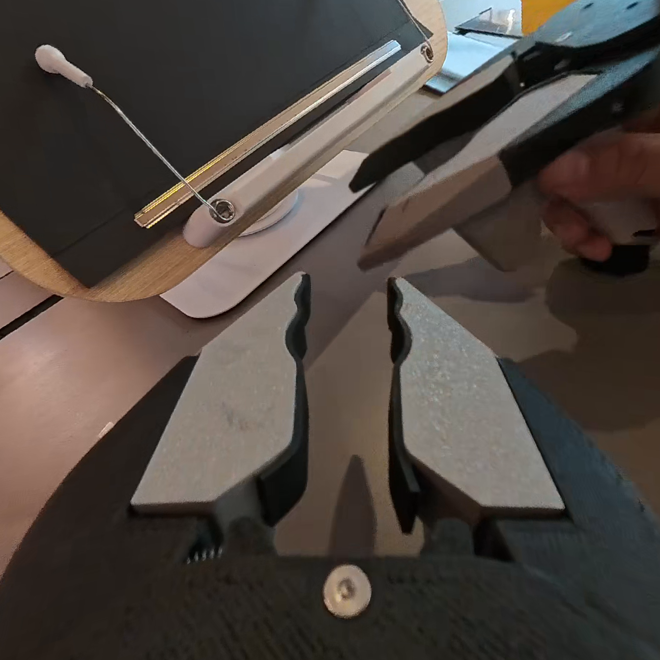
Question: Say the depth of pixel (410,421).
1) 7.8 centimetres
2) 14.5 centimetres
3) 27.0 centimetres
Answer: 1

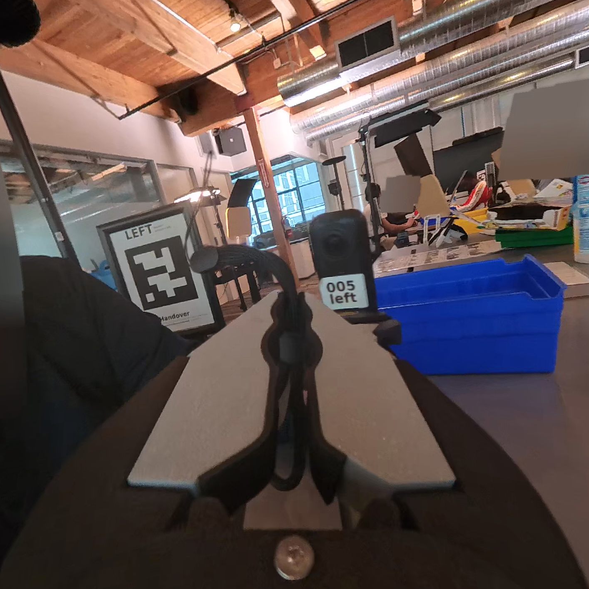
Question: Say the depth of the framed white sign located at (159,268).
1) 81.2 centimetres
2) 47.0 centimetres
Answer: 1

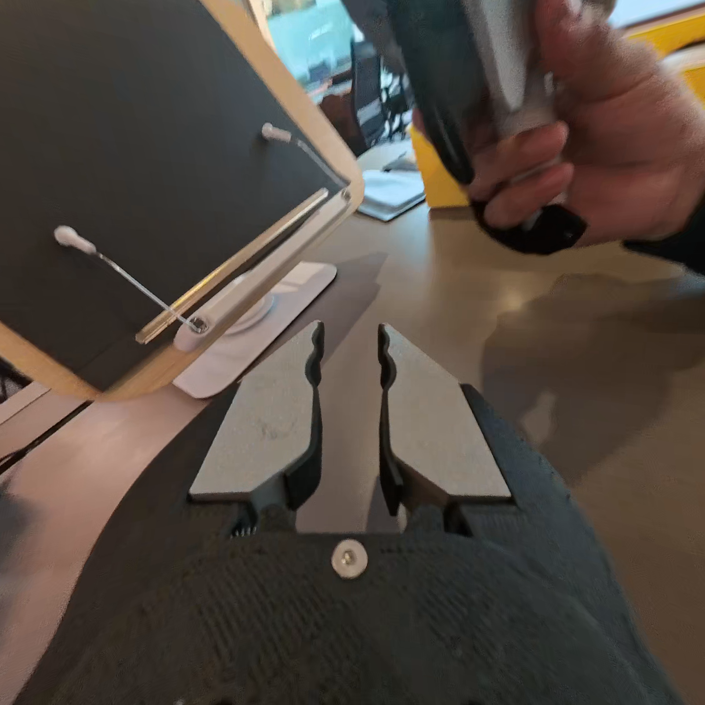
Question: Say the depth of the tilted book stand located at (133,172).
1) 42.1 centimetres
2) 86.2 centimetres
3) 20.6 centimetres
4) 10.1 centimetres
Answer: 3

